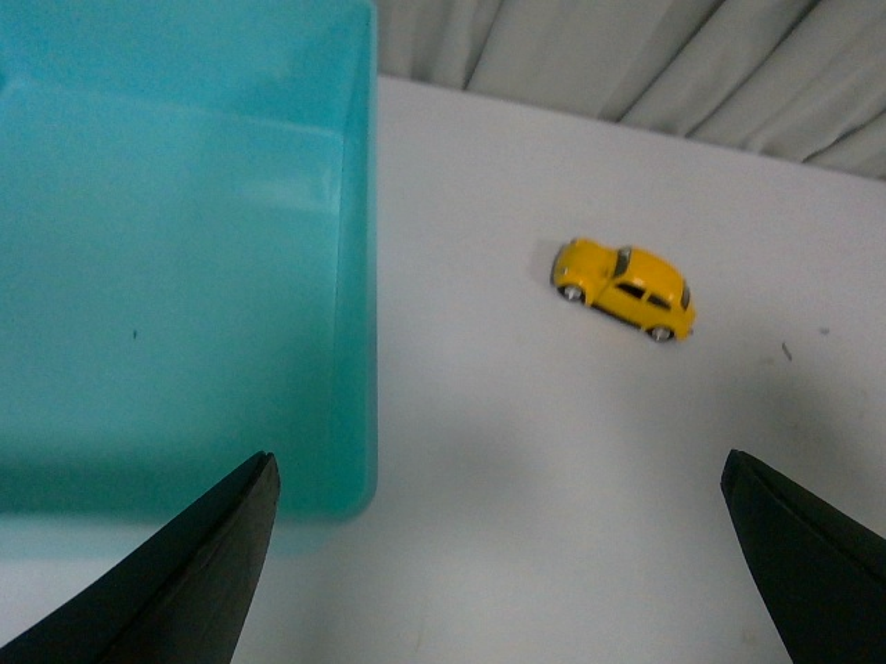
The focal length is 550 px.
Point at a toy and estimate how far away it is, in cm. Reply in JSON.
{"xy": [626, 282], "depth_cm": 36.9}
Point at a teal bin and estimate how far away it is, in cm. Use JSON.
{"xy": [188, 155], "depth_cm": 36.1}
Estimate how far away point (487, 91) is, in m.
0.483
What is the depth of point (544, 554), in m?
0.296
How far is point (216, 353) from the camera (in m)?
0.299
